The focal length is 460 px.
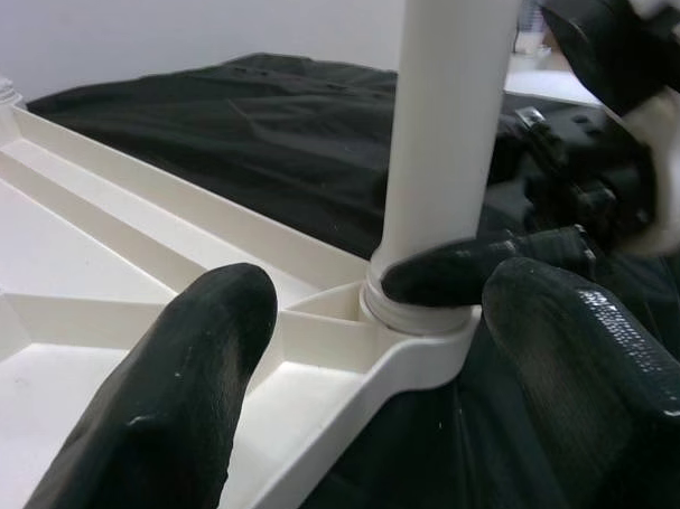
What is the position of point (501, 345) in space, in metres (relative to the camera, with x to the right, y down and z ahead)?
(0.036, 0.020, 0.100)

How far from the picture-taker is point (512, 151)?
0.211 meters

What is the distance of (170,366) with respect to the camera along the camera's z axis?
0.061 meters

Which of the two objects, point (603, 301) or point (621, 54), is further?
point (621, 54)

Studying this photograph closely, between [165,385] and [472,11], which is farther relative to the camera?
[472,11]

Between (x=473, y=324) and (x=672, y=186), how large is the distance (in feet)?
0.295

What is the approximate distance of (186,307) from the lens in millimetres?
74

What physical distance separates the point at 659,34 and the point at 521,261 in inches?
4.54

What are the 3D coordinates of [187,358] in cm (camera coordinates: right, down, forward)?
(-2.1, 1.4, 6.3)

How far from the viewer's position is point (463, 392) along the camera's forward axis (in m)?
0.195

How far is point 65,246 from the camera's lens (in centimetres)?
26.5

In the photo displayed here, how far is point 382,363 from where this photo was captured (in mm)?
167

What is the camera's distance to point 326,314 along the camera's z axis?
20.4cm

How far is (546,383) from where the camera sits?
3.02 inches

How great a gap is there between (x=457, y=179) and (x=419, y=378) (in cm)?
7.8

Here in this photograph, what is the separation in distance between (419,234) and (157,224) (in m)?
0.181

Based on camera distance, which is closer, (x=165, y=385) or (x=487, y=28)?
(x=165, y=385)

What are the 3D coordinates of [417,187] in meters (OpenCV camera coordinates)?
(0.028, -0.024, 0.165)

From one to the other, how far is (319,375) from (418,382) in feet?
0.129

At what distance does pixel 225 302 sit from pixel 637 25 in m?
0.163

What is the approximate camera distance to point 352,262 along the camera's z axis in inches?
8.22
